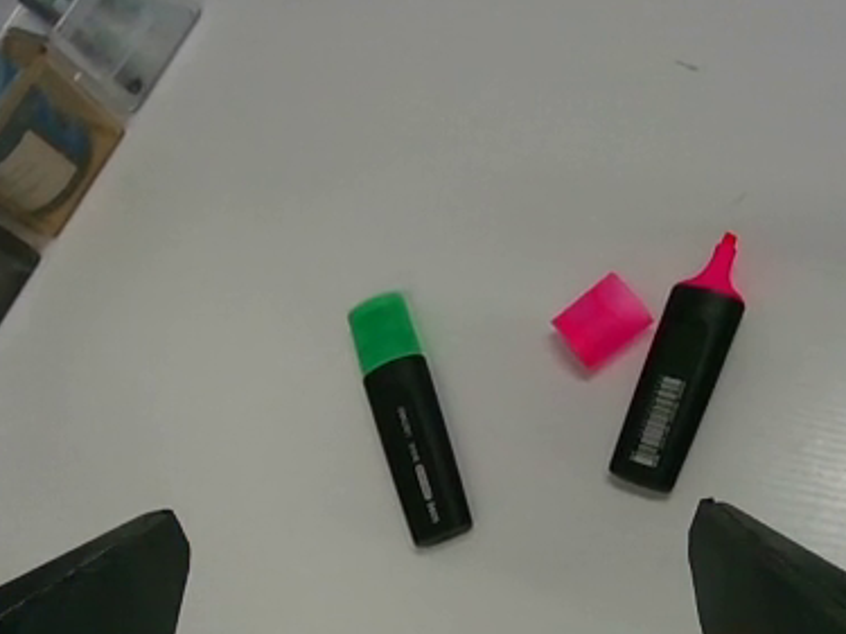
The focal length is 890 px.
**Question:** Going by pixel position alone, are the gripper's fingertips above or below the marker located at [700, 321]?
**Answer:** below

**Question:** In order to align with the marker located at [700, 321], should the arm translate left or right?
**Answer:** right

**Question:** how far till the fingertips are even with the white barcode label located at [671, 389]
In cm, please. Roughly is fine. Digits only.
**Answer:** 13

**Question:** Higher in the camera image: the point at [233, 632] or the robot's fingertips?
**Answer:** the robot's fingertips

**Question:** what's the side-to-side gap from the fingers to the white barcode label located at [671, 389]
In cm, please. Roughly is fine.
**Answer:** 8 right

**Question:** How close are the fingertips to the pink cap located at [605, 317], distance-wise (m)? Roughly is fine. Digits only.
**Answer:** 0.20

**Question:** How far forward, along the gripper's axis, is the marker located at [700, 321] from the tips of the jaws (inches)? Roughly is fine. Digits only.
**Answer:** 6

